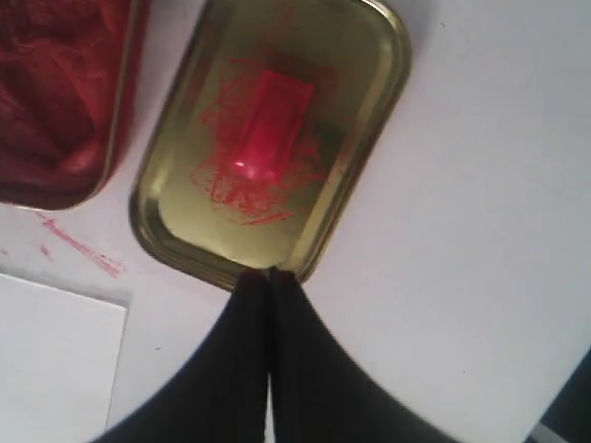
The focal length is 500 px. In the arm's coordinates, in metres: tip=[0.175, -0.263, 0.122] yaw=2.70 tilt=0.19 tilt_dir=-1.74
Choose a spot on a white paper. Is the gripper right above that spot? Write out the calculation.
White paper: pixel (26, 361)
Going straight down, the gripper lands at: (276, 205)
Error right in the image ≈ -0.117 m
Error up in the image ≈ -0.077 m
Image right, in the arm's axes = (cos(yaw), sin(yaw)) = (cos(2.70), sin(2.70)) = (-0.904, 0.427)
Image up, in the arm's axes = (-sin(yaw), cos(yaw)) = (-0.427, -0.904)
Move = error right × image right + error up × image up = -0.117 × (-0.904, 0.427) + (-0.077) × (-0.427, -0.904) = (0.139, 0.020) m
Target = tip + move = (0.175, -0.263) + (0.139, 0.020) = (0.314, -0.243) m
Length of the move = √(0.139² + 0.020²) = 0.140 m
Lined up (within 0.02 m)? 0.140 ≥ 0.02, so no
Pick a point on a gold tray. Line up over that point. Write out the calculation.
Gold tray: pixel (281, 21)
Going straight down, the gripper lands at: (276, 205)
Error right in the image ≈ 0.000 m
Error up in the image ≈ 0.076 m
Image right, in the arm's axes = (cos(yaw), sin(yaw)) = (cos(2.70), sin(2.70)) = (-0.904, 0.427)
Image up, in the arm's axes = (-sin(yaw), cos(yaw)) = (-0.427, -0.904)
Move = error right × image right + error up × image up = 0.000 × (-0.904, 0.427) + 0.076 × (-0.427, -0.904) = (-0.032, -0.069) m
Target = tip + move = (0.175, -0.263) + (-0.032, -0.069) = (0.143, -0.332) m
Length of the move = √((-0.032)² + (-0.069)²) = 0.076 m
Already lined up (within 0.02 m)? 0.076 ≥ 0.02, so no
